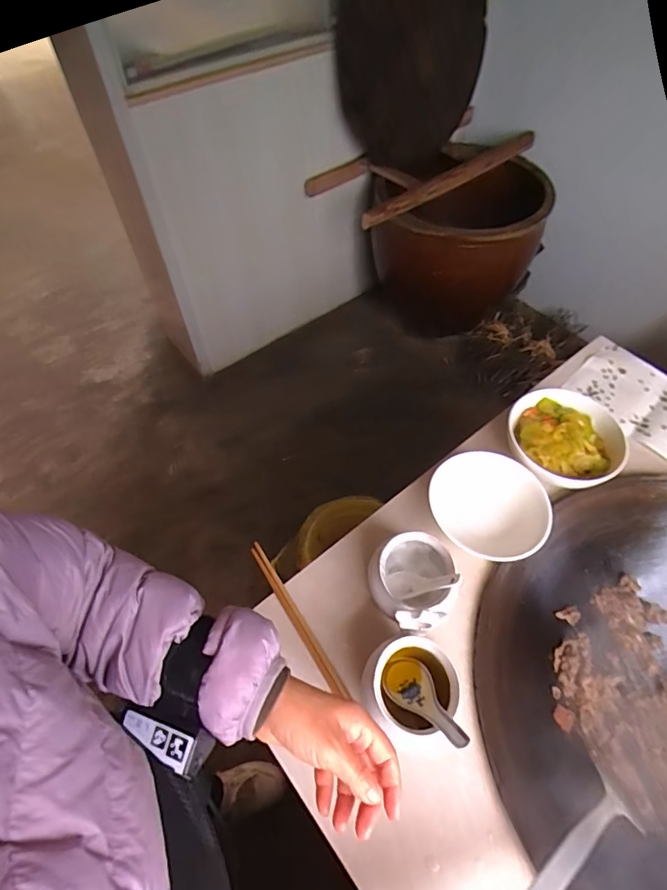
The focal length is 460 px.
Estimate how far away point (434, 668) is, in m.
0.427
